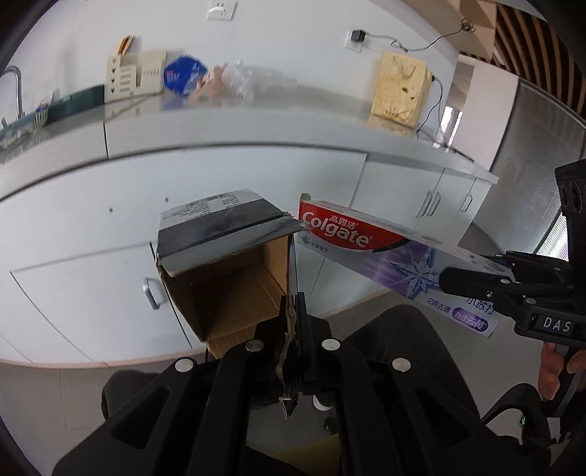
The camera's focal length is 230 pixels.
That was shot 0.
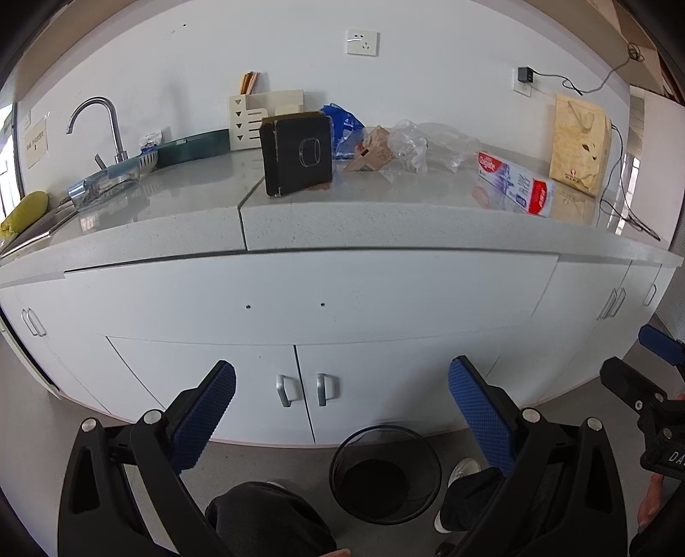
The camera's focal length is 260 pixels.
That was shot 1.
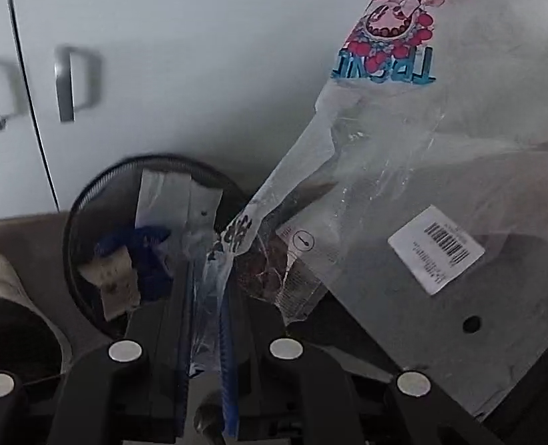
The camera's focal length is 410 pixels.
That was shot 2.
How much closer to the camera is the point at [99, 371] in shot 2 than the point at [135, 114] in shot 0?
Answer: 12.7 centimetres.
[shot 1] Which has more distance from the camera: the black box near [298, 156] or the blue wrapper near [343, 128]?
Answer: The blue wrapper.
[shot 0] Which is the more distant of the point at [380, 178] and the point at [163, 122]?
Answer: The point at [380, 178].
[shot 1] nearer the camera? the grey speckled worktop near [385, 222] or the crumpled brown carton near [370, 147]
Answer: The grey speckled worktop.
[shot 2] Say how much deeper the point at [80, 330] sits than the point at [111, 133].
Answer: About 20.9 centimetres.
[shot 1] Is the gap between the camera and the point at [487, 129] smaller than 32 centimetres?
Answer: No.
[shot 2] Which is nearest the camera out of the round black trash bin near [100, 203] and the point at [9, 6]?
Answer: The point at [9, 6].
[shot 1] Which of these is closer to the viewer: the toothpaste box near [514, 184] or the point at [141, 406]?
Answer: The toothpaste box near [514, 184].
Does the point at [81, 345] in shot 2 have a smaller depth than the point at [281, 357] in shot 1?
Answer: No.
